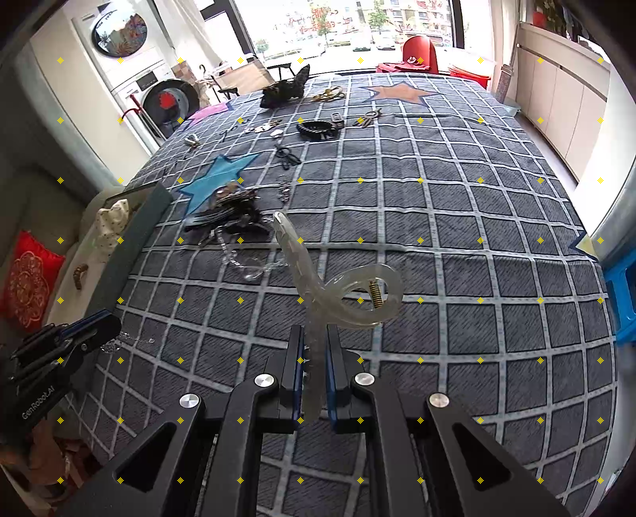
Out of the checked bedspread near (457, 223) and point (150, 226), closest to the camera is the checked bedspread near (457, 223).
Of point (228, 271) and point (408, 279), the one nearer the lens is point (408, 279).
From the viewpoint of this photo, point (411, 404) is sixty-nine millimetres away.
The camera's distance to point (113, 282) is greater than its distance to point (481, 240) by sixty-one millimetres.
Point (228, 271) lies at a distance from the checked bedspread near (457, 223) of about one hundred ninety-three millimetres.
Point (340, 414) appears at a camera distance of sixty-nine millimetres.
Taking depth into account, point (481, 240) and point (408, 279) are seventy-two millimetres apart.
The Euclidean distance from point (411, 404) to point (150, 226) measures three hundred twenty-eight millimetres.
